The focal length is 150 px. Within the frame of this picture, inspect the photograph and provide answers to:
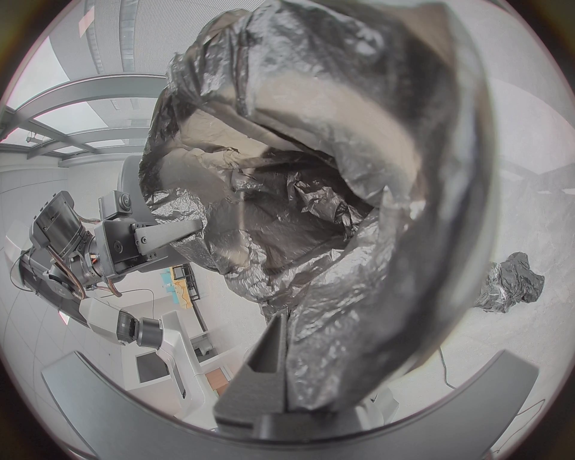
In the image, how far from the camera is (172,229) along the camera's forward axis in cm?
13.0

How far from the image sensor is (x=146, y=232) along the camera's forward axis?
115 mm

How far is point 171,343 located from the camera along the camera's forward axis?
0.278m
